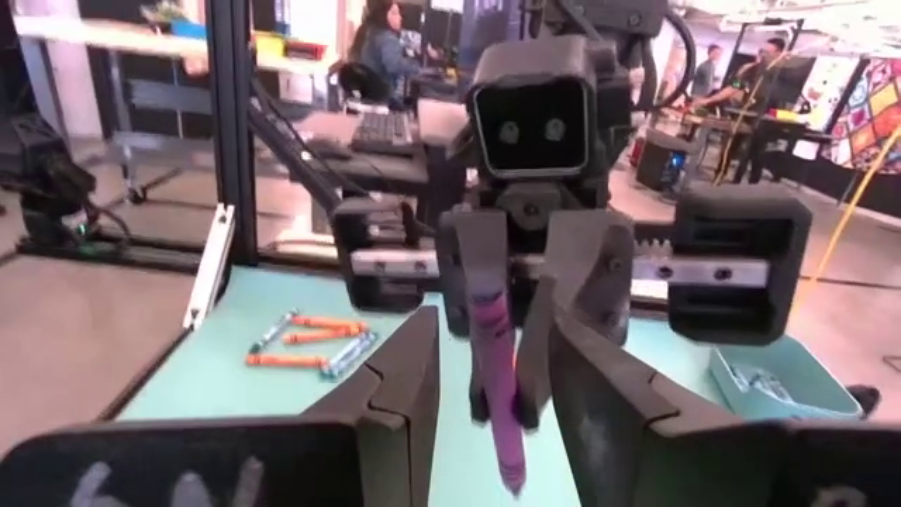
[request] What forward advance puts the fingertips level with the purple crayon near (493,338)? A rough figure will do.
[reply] around 2 centimeters
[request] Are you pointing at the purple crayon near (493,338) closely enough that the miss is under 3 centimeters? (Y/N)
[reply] Y
